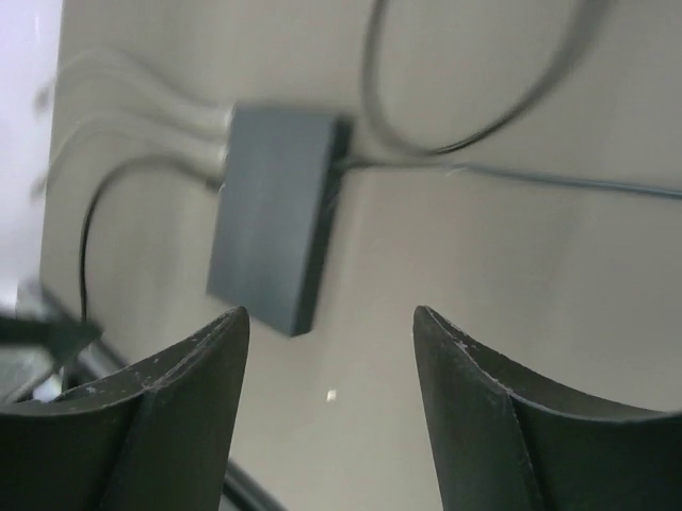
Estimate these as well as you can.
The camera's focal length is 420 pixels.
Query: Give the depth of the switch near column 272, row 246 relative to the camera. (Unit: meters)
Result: 0.304 meters.
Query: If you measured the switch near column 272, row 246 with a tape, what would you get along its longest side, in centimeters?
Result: 15.4 centimeters.
